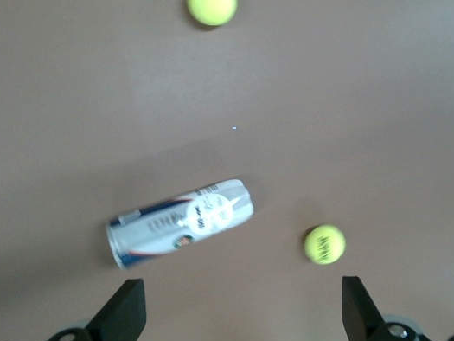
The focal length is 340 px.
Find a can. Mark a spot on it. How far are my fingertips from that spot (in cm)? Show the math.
Where the fingertips would meet: at (243, 282), depth ≈ 16.4 cm
Can: at (145, 233), depth ≈ 47.2 cm
Ahead = object depth - fingertip depth = 47.2 - 16.4 = 30.8 cm
Right of the fingertips ≈ -15.9 cm
Down from the fingertips ≈ 4.3 cm
Distance = sqrt(ahead^2 + right^2 + down^2) = sqrt(30.8^2 + (-15.9)^2 + 4.3^2) = 34.9 cm
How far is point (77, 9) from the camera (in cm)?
47.1
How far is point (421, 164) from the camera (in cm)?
74.7
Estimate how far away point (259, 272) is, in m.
0.626
